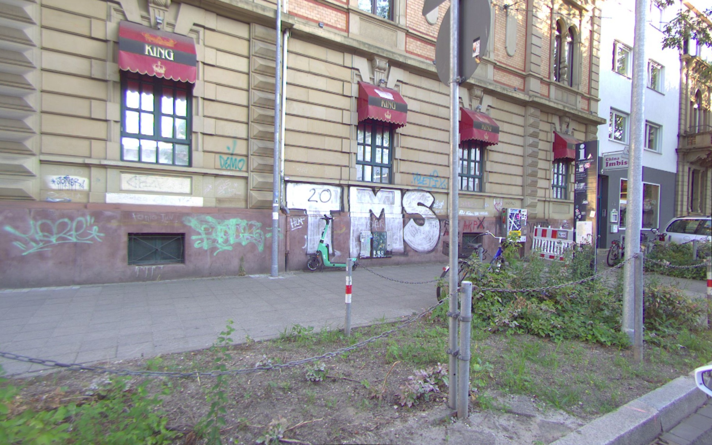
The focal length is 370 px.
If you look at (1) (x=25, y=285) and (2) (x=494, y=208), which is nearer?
(1) (x=25, y=285)

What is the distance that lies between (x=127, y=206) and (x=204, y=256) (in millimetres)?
1518

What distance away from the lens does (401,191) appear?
976 centimetres

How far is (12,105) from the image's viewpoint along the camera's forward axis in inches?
216

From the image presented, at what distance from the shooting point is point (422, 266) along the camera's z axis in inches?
359

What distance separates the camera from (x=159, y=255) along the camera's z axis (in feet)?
21.9

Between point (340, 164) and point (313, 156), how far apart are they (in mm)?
708

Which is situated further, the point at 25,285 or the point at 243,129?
the point at 243,129

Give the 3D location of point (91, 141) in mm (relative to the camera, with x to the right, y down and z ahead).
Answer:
(-4445, -1336, 6061)

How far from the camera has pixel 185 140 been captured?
22.8 feet

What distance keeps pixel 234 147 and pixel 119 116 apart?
195 centimetres

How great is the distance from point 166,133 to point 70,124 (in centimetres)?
139

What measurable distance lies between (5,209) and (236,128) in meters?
3.77

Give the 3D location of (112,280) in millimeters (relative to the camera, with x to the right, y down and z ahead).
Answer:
(-4177, 894, 6186)

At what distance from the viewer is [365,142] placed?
9.15 m

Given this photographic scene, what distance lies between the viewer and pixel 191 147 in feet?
22.6

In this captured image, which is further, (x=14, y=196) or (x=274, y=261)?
(x=274, y=261)

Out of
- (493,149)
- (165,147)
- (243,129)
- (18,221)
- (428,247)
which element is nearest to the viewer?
(18,221)

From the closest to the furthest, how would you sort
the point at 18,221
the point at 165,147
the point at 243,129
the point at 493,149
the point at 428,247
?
the point at 18,221 < the point at 165,147 < the point at 243,129 < the point at 428,247 < the point at 493,149

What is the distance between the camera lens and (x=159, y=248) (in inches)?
264

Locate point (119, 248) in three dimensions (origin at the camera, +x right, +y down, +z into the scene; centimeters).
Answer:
(-409, 38, 623)

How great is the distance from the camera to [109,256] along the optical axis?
6.10 metres

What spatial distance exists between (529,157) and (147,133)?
11093 millimetres
